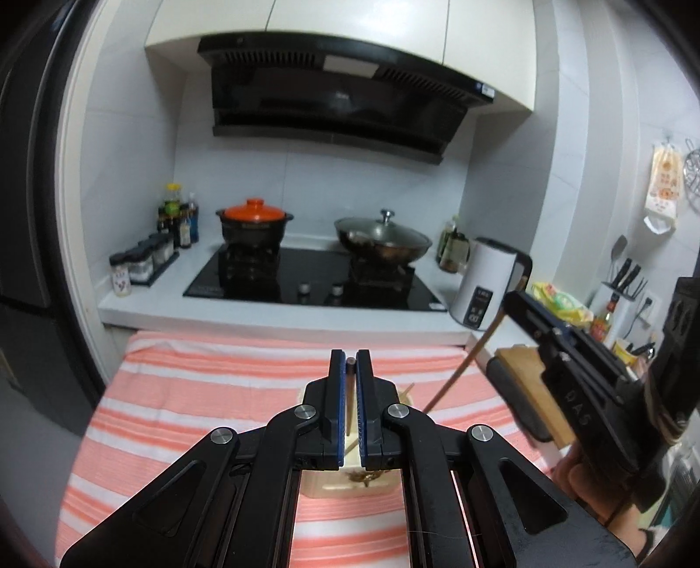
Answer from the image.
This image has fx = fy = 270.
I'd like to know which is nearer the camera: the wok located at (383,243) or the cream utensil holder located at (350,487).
The cream utensil holder
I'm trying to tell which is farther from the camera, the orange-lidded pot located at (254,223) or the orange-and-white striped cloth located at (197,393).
The orange-lidded pot
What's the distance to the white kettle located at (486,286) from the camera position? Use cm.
65.3 centimetres
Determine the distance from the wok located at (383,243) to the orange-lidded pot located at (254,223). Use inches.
14.4 inches
